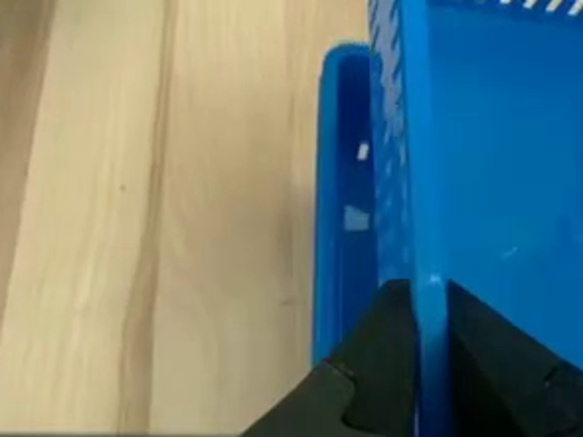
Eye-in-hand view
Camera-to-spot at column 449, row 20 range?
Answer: Approx. 18.2 centimetres.
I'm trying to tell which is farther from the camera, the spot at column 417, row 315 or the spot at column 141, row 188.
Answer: The spot at column 141, row 188.
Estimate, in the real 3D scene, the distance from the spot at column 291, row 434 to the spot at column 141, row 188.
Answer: Approx. 18.9 centimetres.
